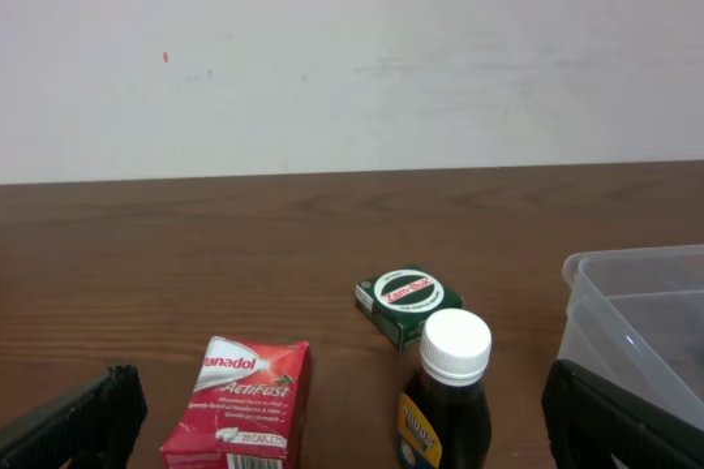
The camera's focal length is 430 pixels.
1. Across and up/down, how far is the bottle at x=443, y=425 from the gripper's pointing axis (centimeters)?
Right by 5 cm, down by 9 cm
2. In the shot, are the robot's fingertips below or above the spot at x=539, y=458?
Above
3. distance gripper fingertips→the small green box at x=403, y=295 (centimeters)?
Roughly 26 cm
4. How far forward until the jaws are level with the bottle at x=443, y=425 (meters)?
Roughly 0.07 m
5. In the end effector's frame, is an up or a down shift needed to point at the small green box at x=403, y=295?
Down
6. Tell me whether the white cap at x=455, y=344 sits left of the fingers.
No
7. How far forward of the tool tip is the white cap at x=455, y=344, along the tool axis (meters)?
Roughly 0.07 m
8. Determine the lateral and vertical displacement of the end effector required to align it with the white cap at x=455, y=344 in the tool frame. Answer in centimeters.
Right by 5 cm, down by 5 cm
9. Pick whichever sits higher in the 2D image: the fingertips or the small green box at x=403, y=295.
The small green box at x=403, y=295
